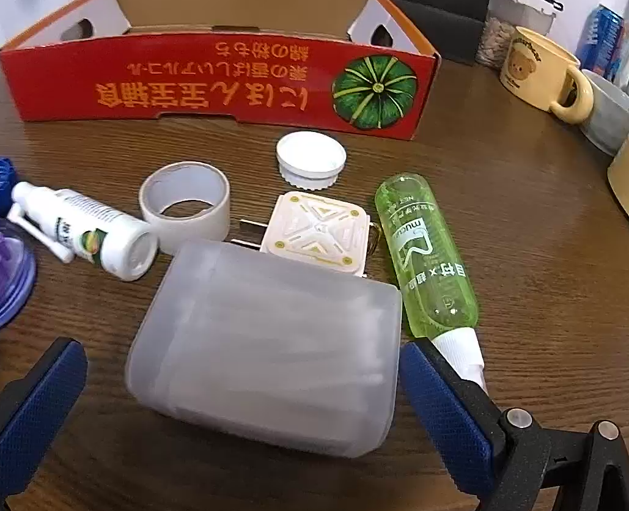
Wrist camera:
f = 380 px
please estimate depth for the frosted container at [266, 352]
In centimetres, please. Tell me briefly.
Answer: Around 11.0 centimeters.
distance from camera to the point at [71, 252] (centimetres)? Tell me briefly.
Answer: 15.8 centimeters.
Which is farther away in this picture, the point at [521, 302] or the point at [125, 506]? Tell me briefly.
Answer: The point at [521, 302] is further away.
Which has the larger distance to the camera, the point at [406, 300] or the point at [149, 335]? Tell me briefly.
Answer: The farther one is the point at [406, 300].
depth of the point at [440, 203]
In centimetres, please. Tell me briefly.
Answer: It's about 22.7 centimeters away.
